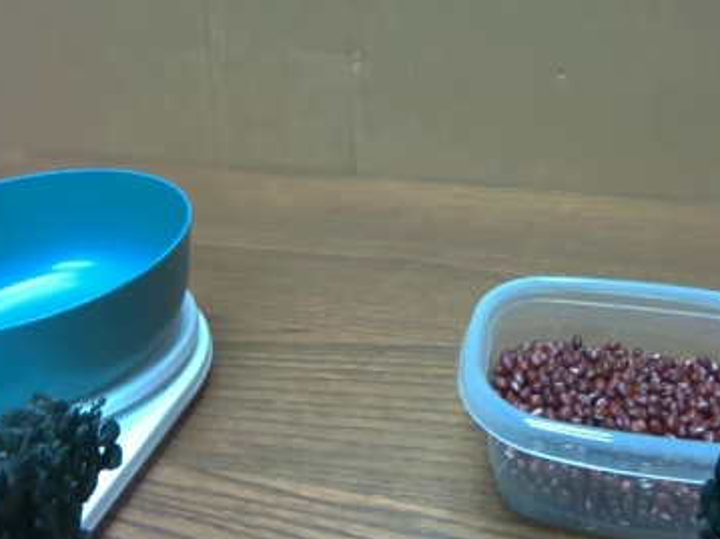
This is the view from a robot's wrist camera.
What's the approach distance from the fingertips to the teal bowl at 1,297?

Looks like 24.7cm.

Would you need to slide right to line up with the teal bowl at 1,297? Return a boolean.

false

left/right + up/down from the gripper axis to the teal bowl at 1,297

The gripper should go 24.5cm to the left and 14.1cm down.

